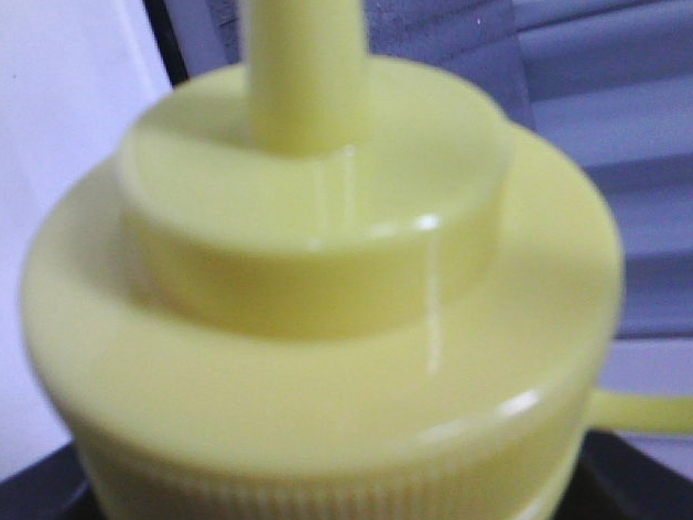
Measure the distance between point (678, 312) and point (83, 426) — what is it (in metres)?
1.020

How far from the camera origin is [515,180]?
0.238ft

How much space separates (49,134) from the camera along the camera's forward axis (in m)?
0.292

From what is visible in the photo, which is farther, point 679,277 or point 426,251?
point 679,277

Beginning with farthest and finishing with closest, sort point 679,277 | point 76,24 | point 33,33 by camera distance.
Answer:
point 679,277
point 76,24
point 33,33

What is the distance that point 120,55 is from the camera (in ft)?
1.093

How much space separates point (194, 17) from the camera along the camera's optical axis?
344mm

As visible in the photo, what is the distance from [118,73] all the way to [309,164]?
31.9cm

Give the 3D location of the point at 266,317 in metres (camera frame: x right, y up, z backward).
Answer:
(-0.008, -0.006, -0.055)

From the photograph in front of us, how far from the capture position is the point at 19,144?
0.279 metres

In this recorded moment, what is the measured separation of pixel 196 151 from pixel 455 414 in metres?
0.041

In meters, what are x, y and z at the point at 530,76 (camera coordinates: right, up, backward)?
(0.295, 0.294, -0.871)

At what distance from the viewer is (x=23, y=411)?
0.889 ft

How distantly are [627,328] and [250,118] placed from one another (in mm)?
1008

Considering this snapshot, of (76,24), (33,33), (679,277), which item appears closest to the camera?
(33,33)

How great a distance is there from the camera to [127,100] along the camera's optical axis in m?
0.335

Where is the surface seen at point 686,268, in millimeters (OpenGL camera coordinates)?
(544, -13, -879)

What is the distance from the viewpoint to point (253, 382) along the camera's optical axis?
5.2 cm

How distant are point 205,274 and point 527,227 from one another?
0.038 metres

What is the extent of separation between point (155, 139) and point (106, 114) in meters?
0.292

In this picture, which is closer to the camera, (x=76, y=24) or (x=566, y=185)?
(x=566, y=185)

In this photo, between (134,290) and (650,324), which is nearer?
(134,290)

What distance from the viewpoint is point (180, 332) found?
5.6 centimetres
